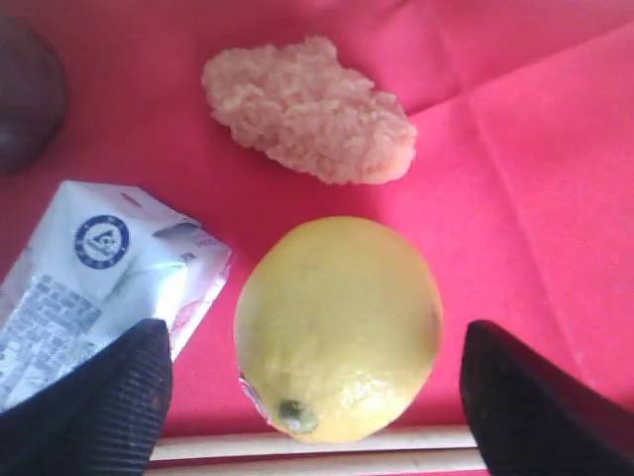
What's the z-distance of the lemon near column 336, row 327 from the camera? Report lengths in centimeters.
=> about 11.2 centimeters
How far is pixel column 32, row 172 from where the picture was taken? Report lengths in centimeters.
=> about 17.8 centimeters
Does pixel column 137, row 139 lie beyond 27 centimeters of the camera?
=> nope
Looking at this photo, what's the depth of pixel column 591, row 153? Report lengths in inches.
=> about 6.6 inches
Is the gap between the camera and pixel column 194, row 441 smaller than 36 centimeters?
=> yep
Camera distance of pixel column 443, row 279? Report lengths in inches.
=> about 6.7 inches
